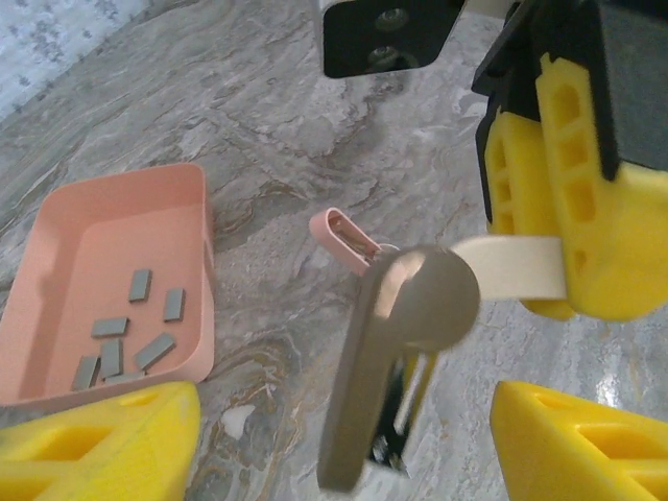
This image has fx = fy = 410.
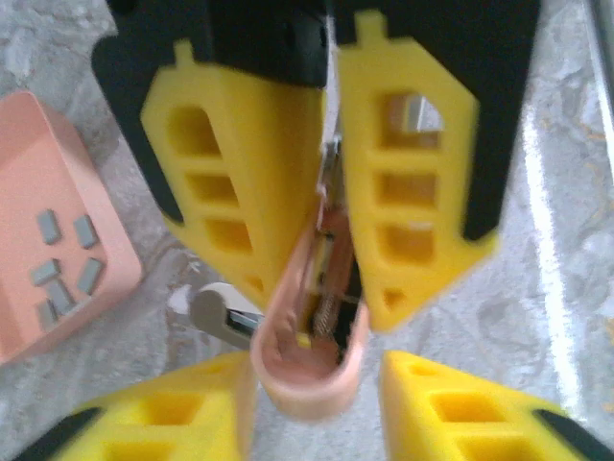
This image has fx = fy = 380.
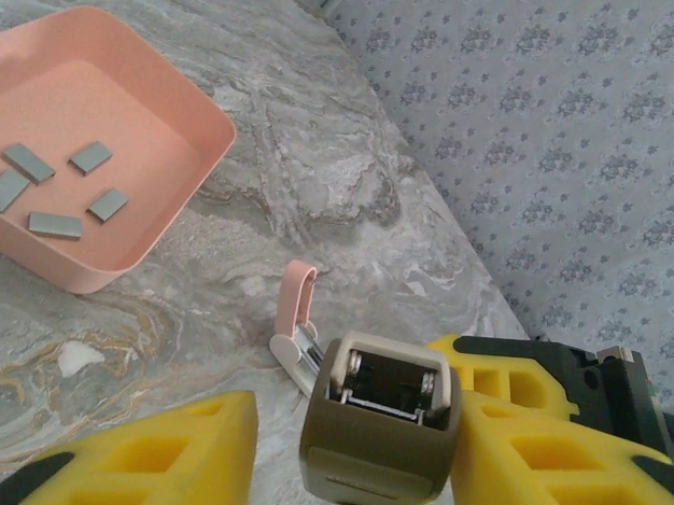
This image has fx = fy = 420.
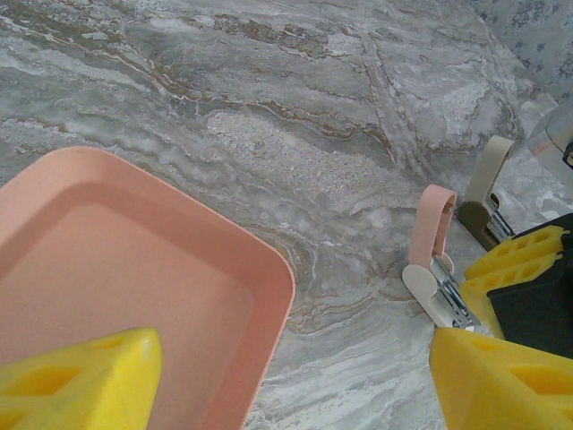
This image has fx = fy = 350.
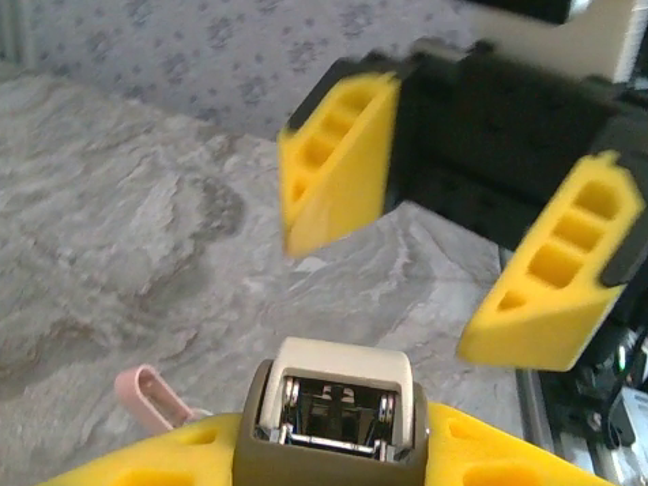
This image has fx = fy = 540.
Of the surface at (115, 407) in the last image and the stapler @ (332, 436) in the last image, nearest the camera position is the stapler @ (332, 436) in the last image.
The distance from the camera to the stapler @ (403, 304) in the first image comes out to 9.2 centimetres.
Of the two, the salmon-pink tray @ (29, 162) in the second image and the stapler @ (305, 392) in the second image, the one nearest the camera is the stapler.
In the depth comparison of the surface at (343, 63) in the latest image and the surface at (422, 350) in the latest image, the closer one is the surface at (343, 63) in the latest image.
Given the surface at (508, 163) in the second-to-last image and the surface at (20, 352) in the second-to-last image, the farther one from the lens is the surface at (508, 163) in the second-to-last image.
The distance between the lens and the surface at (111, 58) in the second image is 6.3 centimetres.
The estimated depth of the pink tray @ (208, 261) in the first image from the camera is 29.5 centimetres.
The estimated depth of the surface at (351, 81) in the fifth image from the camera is 17.7 centimetres.
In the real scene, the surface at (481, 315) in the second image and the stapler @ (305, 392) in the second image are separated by 19.5 centimetres, point to point.
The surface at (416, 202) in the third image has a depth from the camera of 61.3 centimetres.
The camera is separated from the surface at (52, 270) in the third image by 21.9 centimetres.
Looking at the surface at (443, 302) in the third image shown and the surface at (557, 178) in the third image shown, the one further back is the surface at (557, 178) in the third image shown.
